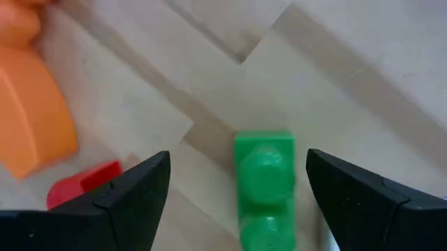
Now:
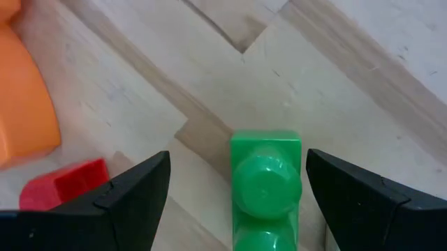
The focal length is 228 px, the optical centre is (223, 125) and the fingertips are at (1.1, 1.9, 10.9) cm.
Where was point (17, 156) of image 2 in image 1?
[44, 161]
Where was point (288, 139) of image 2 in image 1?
[284, 137]
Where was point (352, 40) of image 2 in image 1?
[336, 49]
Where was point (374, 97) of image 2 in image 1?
[357, 98]
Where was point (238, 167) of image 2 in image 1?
[241, 163]
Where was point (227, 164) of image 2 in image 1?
[230, 161]
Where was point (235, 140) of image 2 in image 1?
[238, 140]
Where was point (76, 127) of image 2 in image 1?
[92, 132]
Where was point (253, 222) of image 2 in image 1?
[256, 209]
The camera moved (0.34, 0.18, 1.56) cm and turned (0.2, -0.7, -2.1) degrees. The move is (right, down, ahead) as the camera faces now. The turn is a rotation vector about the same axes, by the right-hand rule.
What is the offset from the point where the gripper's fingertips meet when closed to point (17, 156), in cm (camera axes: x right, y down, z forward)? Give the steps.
Match in image 1: (44, 161)
Lens distortion: small
Corrected for the turn = (44, 161) rotated by (-0.2, 0.7, 2.1) degrees = (47, 155)
Shift in x = 47 - 17 = 30 px
Pixels from centre = 47 - 223 = -176 px
Depth = (focal length * move right - pixels from centre * move ahead) / shift = (228 * 0.34 - (-176) * 1.56) / 30 = (77.52 - (-274.56)) / 30 = 352.08 / 30 = 11.7 cm
Right of the camera = (x - centre x) * depth / focal length = (17 - 223) * 11.7 / 228 = -10.6 cm
Down from the camera = (y - centre y) * depth / focal length = (156 - 125) * 11.7 / 228 = 1.6 cm
Offset = (right, down, depth) - fingertips = (-10.6, 1.6, 11.7) - (1.1, 1.9, 10.9) = (-11.7, -0.3, 0.8) cm
Is that point where the fingertips would close? no
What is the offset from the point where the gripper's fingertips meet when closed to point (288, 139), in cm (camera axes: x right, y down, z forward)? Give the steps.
Match in image 1: (284, 137)
Lens distortion: small
Corrected for the turn = (284, 137) rotated by (-0.2, 0.7, 2.1) degrees = (287, 140)
Shift in x = 287 - 288 = -1 px, too small to triangulate
Estimated depth: about 9.8 cm
Right of the camera = (x - centre x) * depth / focal length = (288 - 223) * 9.8 / 228 = 2.8 cm
Down from the camera = (y - centre y) * depth / focal length = (139 - 125) * 9.8 / 228 = 0.6 cm
Offset = (right, down, depth) - fingertips = (2.8, 0.6, 9.8) - (1.1, 1.9, 10.9) = (1.7, -1.3, -1.1) cm
Is that point where the fingertips would close? maybe
